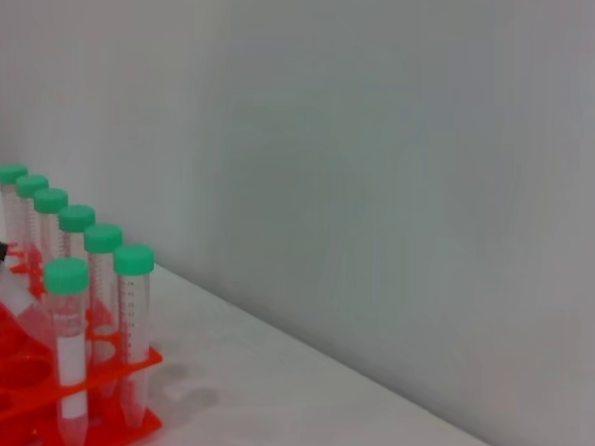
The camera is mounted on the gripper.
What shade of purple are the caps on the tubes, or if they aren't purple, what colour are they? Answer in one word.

Green

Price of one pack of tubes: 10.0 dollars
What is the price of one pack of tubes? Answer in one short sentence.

One pack of tubes costs 10.0 dollars.

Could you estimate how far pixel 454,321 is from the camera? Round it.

16 inches.

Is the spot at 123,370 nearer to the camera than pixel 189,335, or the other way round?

The spot at 123,370.

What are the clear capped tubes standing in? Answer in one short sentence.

The tubes are standing in a red rack.

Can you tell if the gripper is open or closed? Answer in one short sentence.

No, not enough of the gripper is in view to tell.

